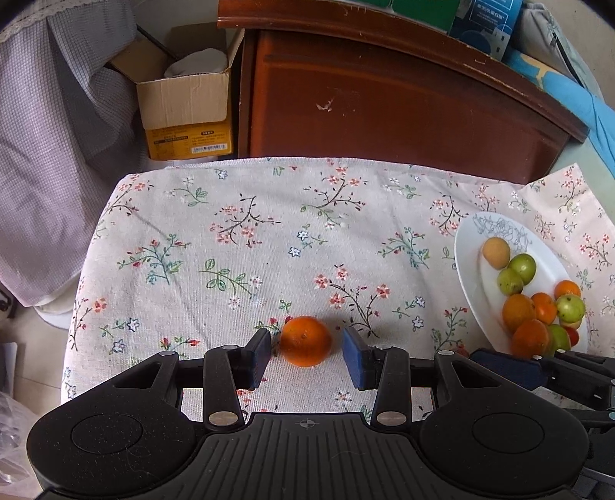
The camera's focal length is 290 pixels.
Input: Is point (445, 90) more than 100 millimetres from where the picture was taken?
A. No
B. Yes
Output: B
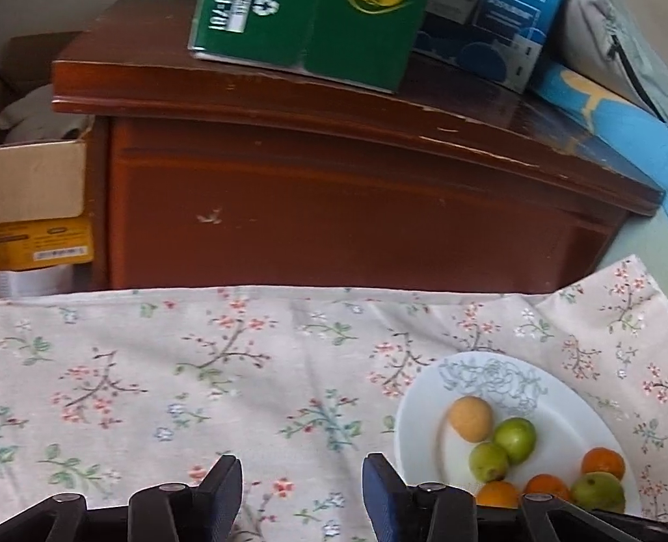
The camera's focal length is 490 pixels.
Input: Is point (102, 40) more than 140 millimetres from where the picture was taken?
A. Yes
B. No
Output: A
